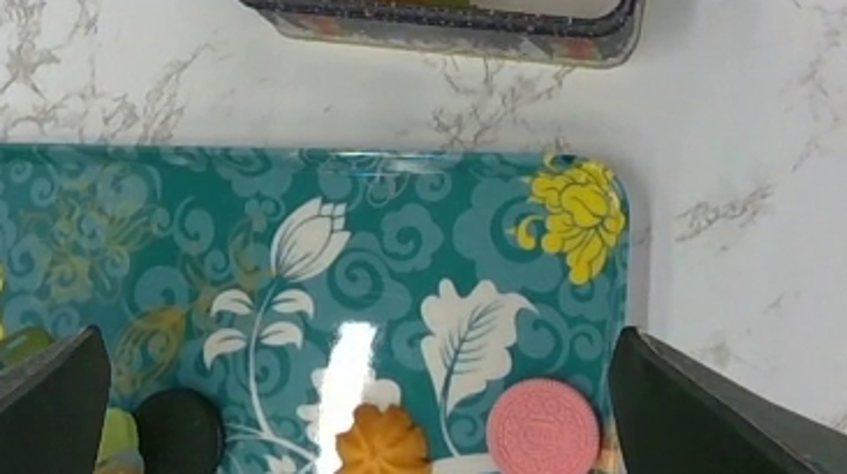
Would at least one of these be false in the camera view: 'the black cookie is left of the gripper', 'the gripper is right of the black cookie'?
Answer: no
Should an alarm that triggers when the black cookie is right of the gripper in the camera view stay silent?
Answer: yes
